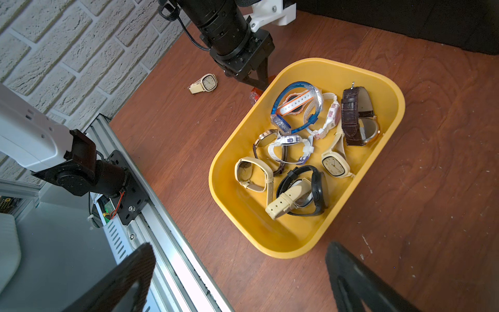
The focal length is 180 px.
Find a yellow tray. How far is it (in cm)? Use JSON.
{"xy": [284, 237], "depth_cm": 24.1}
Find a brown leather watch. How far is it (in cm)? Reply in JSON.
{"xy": [356, 101], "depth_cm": 21.1}
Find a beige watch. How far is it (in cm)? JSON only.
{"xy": [207, 83], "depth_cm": 40.6}
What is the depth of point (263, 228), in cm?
24.2
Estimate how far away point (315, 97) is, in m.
0.26
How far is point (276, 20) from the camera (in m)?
0.28
